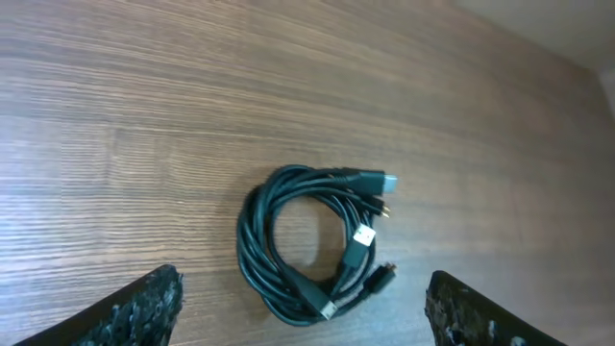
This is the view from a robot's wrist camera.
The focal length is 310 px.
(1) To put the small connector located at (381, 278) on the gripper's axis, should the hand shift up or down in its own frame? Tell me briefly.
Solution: It's down.
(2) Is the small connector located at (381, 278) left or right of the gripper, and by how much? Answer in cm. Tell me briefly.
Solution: My estimate is 5.2 cm right.
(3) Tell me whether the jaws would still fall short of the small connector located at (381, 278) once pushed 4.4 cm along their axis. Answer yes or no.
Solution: Yes
